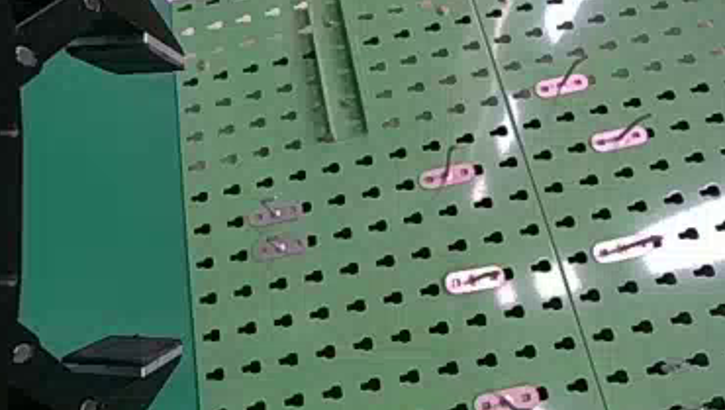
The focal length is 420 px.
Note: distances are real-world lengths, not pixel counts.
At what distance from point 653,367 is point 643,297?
0.334 ft

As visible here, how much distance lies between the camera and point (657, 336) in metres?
0.588

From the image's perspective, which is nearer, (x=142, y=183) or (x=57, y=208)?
(x=57, y=208)

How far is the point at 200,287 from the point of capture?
67.7 centimetres

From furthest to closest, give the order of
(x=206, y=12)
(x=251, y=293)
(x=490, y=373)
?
(x=206, y=12), (x=251, y=293), (x=490, y=373)

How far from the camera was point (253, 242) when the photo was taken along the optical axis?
688mm

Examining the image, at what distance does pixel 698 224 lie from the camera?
62.3cm

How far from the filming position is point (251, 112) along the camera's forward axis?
2.476 ft

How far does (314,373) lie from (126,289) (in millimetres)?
281

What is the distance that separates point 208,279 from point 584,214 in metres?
0.600

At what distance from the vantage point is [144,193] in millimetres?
600

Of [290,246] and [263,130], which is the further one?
[263,130]

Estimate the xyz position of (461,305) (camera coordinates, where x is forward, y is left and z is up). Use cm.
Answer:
(62.8, -14.8, -14.9)

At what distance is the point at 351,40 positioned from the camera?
29.23 inches

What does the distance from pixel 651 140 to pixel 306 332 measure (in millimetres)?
627

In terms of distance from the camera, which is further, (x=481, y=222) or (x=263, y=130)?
(x=263, y=130)

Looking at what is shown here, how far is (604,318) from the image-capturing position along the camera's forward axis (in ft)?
1.975

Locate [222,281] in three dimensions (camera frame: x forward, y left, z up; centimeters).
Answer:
(67.6, 22.1, -12.1)

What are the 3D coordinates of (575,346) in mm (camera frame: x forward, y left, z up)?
(597, -306, -203)

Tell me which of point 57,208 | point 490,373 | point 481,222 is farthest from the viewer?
point 481,222

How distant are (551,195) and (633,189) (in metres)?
0.129

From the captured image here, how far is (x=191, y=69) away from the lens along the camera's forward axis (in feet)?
2.592

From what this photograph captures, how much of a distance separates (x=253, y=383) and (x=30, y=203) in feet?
1.242
